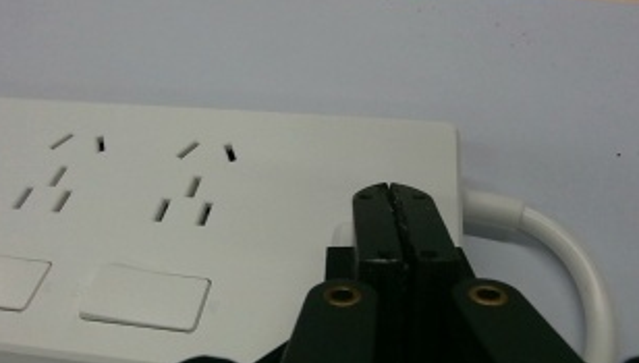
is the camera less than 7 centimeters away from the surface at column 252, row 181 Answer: no
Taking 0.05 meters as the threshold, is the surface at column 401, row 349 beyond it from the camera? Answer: yes
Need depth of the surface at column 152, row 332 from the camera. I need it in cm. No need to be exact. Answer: 11 centimeters
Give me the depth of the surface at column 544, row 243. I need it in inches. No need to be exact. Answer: 5 inches
